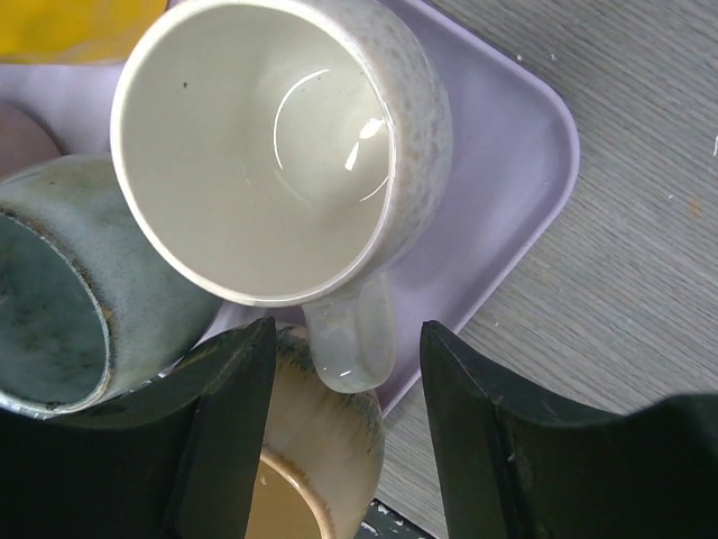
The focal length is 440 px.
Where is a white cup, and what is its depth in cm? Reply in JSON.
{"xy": [281, 131], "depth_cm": 19.1}
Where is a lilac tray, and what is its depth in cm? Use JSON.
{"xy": [512, 182], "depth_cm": 17.7}
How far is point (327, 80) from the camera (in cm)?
17.8
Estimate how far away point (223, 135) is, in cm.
15.0
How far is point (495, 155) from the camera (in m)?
0.175
